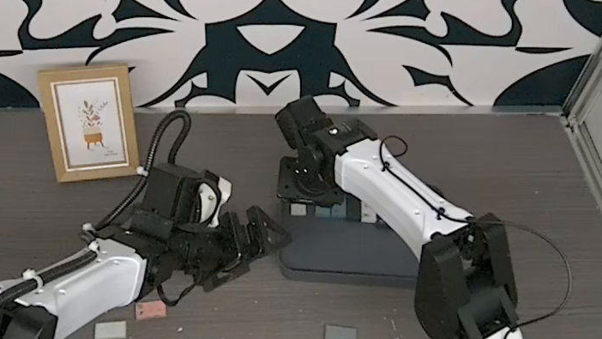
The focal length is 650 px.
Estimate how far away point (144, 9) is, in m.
1.107
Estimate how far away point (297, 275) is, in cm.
101.4
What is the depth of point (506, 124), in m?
1.240
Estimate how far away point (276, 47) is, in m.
1.165
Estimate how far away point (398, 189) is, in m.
0.732
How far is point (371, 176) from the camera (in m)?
0.761
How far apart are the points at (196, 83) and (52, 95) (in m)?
0.289
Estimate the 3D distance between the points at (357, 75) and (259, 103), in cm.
19.2
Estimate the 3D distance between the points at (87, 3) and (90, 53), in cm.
10.5
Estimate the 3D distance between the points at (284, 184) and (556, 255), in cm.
42.6
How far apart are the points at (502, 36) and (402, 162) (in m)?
0.527
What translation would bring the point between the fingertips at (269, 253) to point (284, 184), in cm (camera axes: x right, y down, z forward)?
2.6, -9.6, 8.5
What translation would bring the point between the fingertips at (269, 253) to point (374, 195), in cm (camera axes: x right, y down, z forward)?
11.5, -8.4, -14.3
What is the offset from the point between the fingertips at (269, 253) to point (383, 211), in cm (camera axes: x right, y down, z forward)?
12.3, -6.5, -15.9
